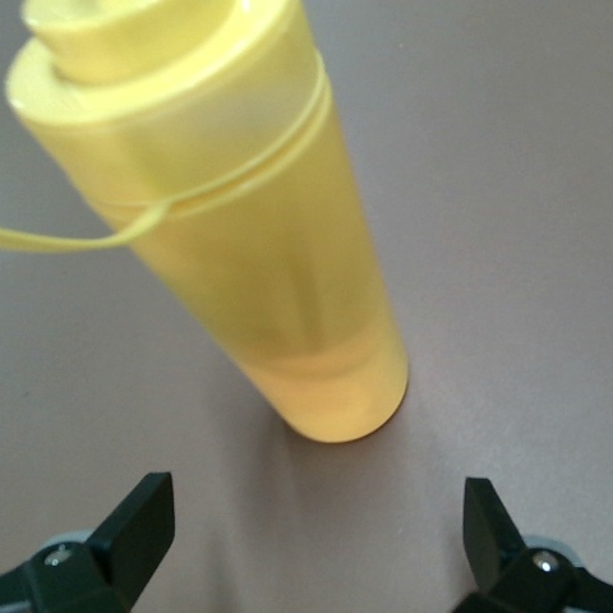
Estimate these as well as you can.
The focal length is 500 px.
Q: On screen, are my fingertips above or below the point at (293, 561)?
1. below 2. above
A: 2
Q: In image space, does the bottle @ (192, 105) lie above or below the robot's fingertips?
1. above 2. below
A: 1
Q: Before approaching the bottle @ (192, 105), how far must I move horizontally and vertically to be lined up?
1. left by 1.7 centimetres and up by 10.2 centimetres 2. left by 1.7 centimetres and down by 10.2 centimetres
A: 1
